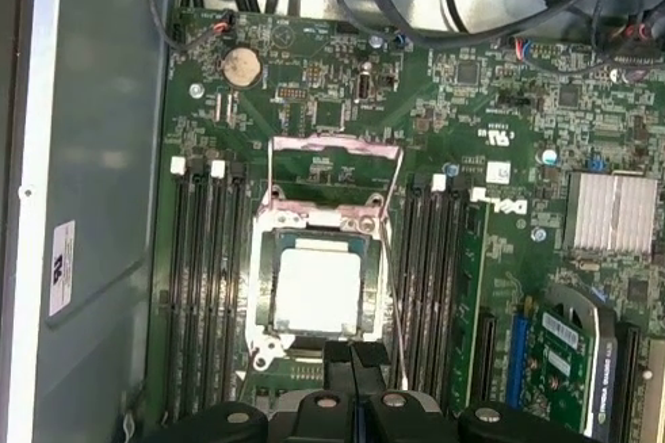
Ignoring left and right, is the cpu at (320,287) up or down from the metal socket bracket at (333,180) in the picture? Down.
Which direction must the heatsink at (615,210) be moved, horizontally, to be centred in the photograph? Left.
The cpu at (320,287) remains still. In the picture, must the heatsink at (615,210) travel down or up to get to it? Down.
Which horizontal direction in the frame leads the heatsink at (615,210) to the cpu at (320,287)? Left.
